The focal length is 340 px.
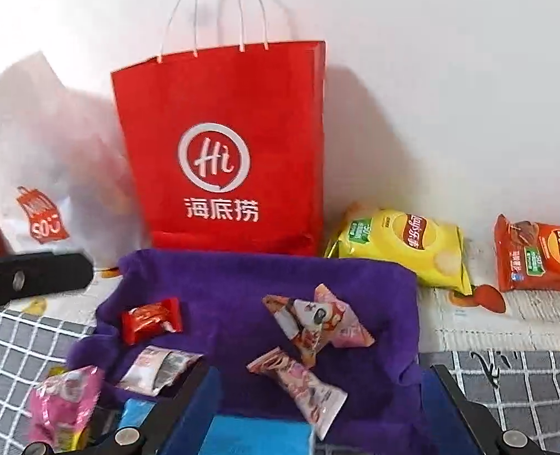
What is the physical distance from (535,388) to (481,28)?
43.2cm

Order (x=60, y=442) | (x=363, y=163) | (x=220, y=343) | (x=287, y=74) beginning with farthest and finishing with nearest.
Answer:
(x=363, y=163) → (x=220, y=343) → (x=287, y=74) → (x=60, y=442)

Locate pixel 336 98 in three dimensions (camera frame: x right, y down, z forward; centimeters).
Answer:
(6.9, -16.9, 41.9)

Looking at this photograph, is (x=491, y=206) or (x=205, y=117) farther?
(x=491, y=206)

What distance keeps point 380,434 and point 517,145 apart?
1.398 feet

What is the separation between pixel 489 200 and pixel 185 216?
0.434 meters

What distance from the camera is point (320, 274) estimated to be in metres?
0.398

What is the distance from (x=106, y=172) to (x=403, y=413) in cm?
44.4

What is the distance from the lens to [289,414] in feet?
0.873

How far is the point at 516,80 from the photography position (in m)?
0.349

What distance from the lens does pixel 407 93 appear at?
39.8 cm

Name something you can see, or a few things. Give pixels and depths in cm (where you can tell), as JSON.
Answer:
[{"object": "panda pack", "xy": [315, 321], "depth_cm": 28.7}, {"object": "purple cloth", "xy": [258, 290]}, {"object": "pink stick", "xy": [300, 385], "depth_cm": 25.9}, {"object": "red candy", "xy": [150, 319], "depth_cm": 34.4}]

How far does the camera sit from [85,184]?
1.274 feet

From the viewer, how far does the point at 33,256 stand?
4.59 inches

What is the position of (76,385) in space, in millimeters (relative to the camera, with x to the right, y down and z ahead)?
(-182, 127, 236)

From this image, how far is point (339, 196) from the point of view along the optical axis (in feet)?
1.609

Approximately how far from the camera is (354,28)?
364 millimetres

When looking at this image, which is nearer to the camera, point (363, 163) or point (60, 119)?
point (60, 119)
